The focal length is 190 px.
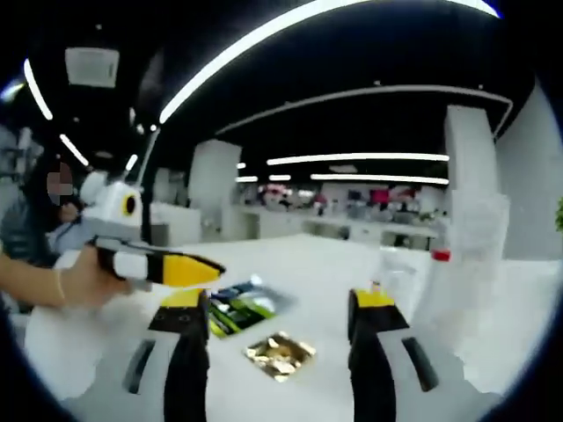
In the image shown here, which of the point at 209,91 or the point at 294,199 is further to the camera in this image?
the point at 294,199

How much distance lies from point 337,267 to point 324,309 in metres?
0.25

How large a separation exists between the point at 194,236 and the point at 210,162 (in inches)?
100.30

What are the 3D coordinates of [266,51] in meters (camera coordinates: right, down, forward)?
(-0.185, -2.079, 1.784)

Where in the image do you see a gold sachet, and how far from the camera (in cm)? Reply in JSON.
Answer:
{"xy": [280, 354], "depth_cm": 16.5}

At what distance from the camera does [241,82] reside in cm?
245.0

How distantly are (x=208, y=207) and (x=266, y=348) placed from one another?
4068 mm

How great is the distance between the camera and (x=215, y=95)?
2.79m

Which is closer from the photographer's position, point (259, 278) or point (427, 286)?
point (427, 286)

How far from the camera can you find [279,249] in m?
0.70

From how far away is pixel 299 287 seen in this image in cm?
36.4

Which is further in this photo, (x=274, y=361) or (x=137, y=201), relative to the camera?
(x=137, y=201)

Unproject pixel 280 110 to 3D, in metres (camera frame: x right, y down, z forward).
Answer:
(-0.002, -1.769, 2.978)

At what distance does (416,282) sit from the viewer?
361mm

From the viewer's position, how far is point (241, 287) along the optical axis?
0.34 m

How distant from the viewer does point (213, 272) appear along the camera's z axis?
0.15 meters

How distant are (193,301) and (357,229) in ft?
8.37

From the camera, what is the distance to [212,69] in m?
1.74
